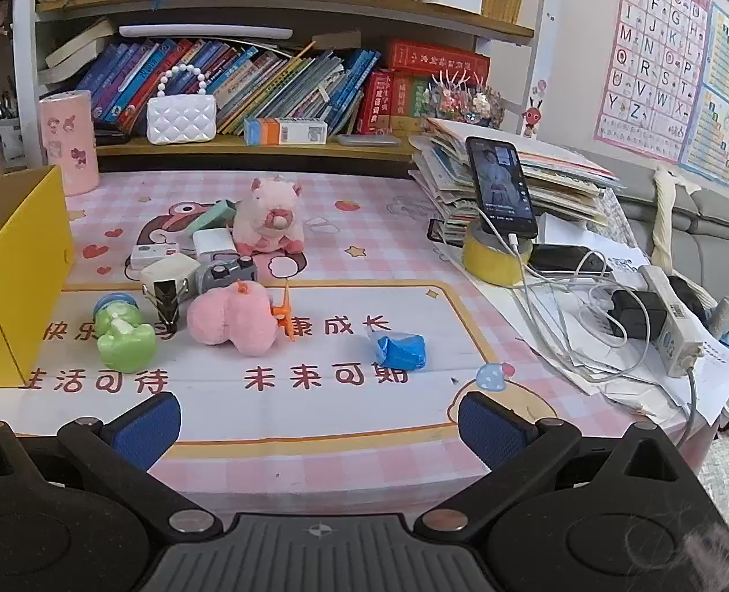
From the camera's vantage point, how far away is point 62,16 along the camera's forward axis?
0.55 metres

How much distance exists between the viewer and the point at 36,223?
304 millimetres

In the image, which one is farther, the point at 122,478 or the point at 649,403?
the point at 649,403

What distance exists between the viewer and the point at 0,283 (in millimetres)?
233

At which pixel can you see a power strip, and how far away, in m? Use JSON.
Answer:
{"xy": [670, 319], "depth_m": 0.403}

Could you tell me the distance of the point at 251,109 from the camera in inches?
28.76

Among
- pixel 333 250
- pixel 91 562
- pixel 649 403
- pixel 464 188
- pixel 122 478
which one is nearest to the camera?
pixel 91 562

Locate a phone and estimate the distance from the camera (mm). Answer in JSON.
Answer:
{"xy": [500, 186], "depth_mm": 528}

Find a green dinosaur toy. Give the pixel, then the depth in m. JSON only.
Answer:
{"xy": [121, 330], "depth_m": 0.292}

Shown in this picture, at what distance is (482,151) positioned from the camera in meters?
0.56

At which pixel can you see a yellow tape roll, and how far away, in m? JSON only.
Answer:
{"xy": [495, 261], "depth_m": 0.495}

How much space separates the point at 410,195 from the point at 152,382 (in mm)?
529

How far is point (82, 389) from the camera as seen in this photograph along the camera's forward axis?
0.929ft

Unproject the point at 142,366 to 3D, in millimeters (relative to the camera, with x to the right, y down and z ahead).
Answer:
(-175, 57, 307)

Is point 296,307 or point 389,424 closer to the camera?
point 389,424

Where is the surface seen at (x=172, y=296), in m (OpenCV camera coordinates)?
(-0.166, 0.001, 0.349)

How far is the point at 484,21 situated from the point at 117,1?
0.66 m

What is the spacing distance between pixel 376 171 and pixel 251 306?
0.54 m

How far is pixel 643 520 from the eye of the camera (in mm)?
51

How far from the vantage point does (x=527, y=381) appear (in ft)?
1.24

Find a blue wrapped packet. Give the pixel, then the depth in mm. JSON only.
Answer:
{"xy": [400, 351], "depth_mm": 357}

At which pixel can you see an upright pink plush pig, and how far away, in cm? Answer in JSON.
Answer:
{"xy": [270, 217], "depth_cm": 42.8}

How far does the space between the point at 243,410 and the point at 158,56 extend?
0.68 meters
